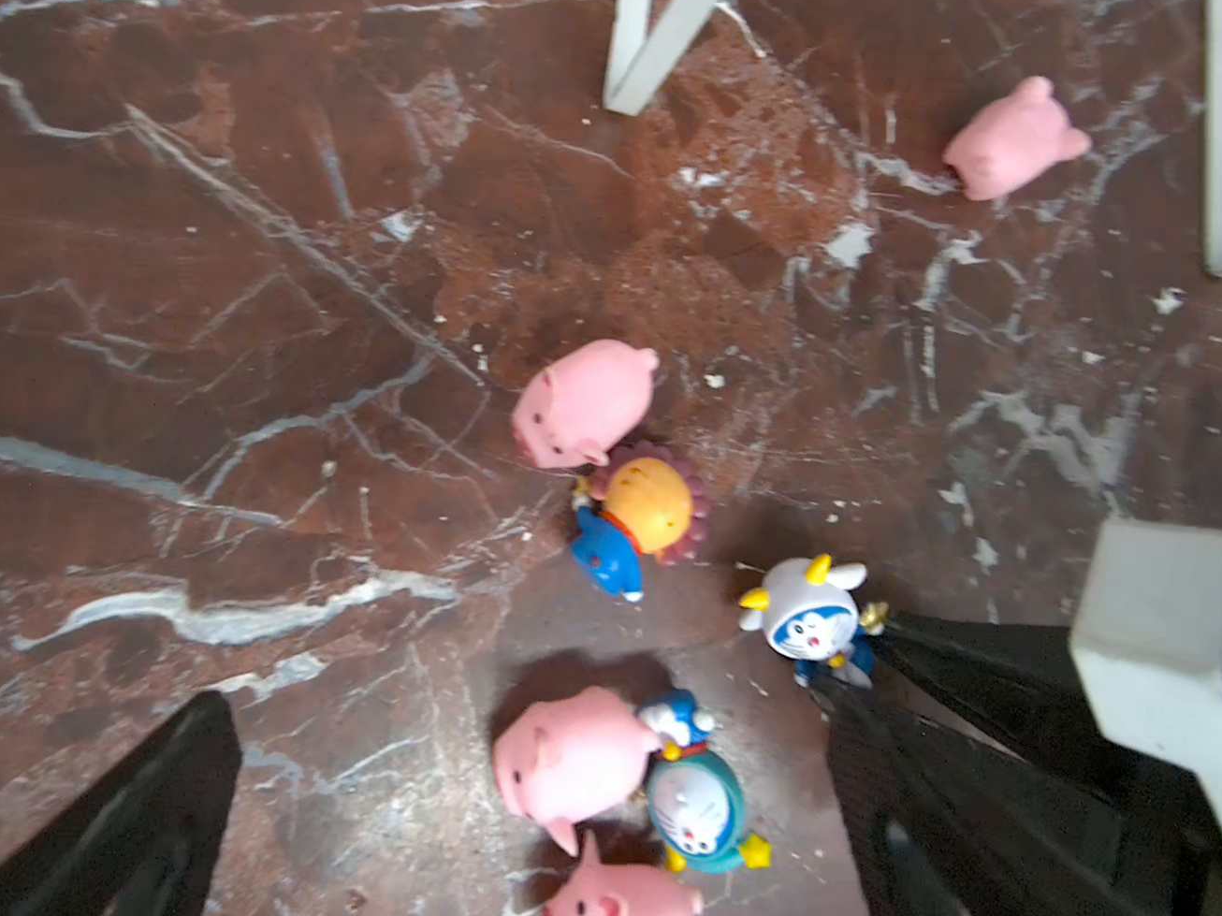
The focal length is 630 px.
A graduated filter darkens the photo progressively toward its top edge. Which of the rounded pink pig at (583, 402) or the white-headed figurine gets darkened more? the rounded pink pig
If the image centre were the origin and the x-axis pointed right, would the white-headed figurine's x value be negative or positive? positive
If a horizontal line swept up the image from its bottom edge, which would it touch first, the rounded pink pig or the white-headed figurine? the white-headed figurine
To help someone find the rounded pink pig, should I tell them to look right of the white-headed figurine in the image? no
